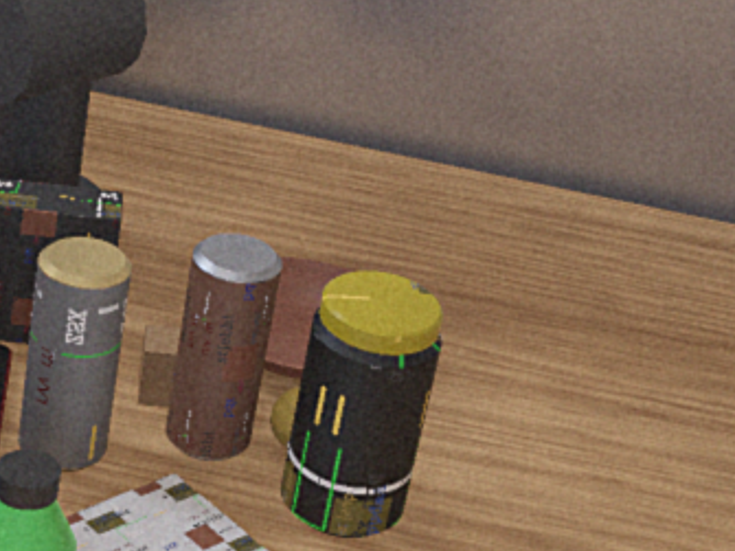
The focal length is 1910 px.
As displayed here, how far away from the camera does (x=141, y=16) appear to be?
1.27 meters

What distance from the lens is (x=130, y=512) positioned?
1093 millimetres

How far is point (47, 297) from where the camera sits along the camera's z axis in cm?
107.3

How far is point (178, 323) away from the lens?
1293 mm
